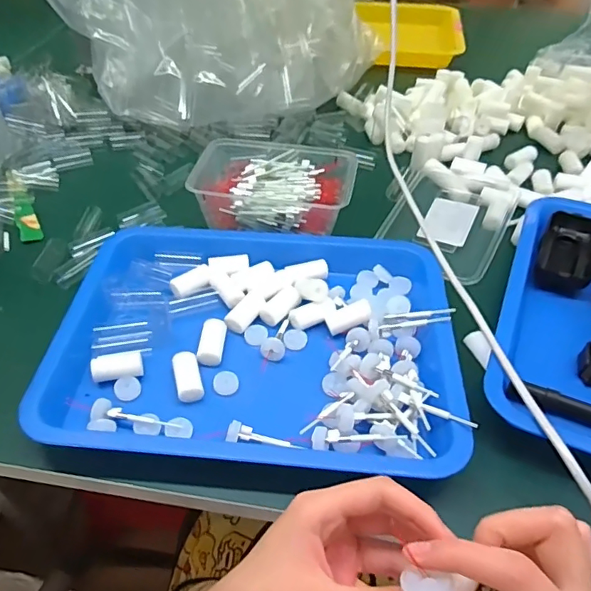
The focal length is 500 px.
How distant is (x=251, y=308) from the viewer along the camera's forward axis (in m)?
0.46

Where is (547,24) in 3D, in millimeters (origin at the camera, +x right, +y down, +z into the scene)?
(704, -749, 1584)

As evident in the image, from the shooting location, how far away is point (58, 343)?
40.1 centimetres

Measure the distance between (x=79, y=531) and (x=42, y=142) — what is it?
2.409 feet

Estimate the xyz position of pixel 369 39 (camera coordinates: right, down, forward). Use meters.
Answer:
(0.112, -0.396, 0.861)

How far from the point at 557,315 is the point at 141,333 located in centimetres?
39.1

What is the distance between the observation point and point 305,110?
29.37 inches

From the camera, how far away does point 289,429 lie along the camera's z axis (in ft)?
1.23

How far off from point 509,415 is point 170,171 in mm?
497

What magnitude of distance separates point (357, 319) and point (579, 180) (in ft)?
1.24

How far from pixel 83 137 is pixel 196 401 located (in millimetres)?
483

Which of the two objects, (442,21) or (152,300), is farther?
(442,21)

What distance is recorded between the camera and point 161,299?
46.4 centimetres

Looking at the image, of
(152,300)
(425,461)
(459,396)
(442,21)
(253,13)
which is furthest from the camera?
(442,21)

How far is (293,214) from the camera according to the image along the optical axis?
0.54 m

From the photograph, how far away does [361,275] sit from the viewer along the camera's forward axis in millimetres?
512

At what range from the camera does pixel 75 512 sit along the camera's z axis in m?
0.94

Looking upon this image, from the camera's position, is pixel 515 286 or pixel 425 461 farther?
pixel 515 286

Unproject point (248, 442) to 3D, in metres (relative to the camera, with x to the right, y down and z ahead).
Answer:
(-0.035, 0.110, 0.360)

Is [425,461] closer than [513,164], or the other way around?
[425,461]

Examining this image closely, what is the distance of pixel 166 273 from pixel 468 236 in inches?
12.62

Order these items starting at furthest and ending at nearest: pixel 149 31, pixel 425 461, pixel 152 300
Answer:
pixel 149 31 > pixel 152 300 > pixel 425 461

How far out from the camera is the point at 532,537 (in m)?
0.21
